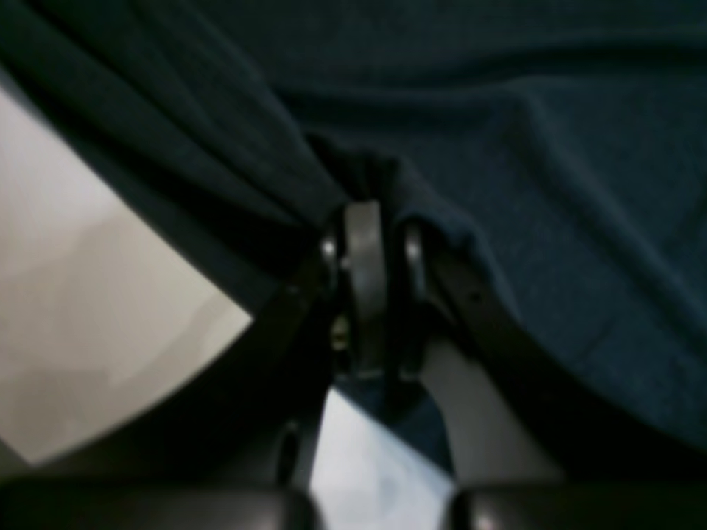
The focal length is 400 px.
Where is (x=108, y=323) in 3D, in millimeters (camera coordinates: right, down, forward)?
(-93, 23, 163)

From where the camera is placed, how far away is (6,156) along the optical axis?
0.556 ft

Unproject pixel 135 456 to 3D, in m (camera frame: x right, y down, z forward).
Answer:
(-0.025, 0.022, 0.049)

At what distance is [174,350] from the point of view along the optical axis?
160mm

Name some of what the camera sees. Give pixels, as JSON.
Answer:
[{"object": "t-shirt", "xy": [577, 147]}, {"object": "table", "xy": [24, 257]}]

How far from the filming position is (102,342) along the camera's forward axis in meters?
0.16

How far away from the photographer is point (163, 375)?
16.1 centimetres

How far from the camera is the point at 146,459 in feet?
0.16

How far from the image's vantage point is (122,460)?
0.05m

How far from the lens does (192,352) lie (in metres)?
0.16

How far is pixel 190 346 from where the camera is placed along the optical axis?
0.16m
